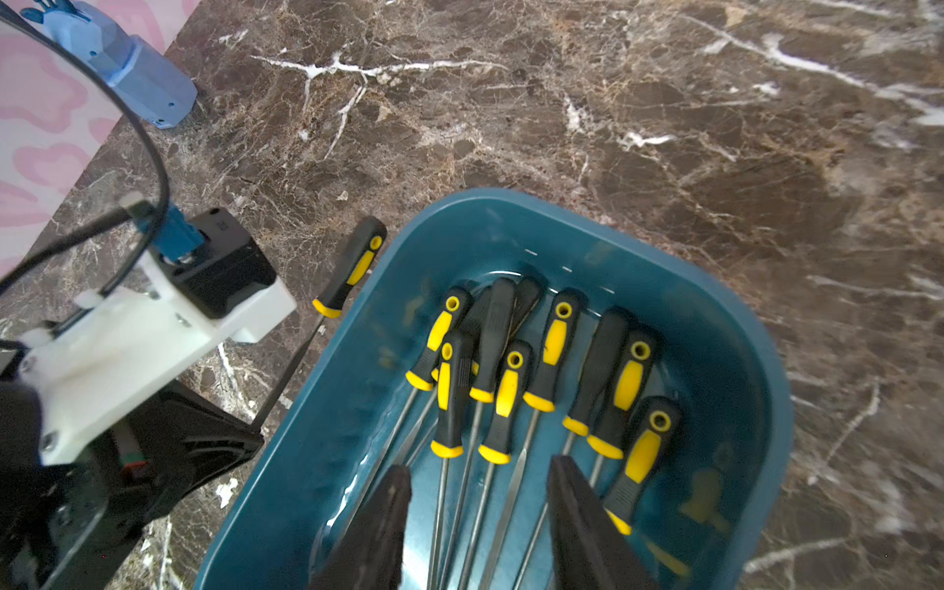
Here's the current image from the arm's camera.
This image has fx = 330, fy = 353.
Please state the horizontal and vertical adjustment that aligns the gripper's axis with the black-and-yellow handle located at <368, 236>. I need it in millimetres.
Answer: 60mm left / 34mm up
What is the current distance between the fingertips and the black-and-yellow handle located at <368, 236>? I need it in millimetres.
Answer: 133mm
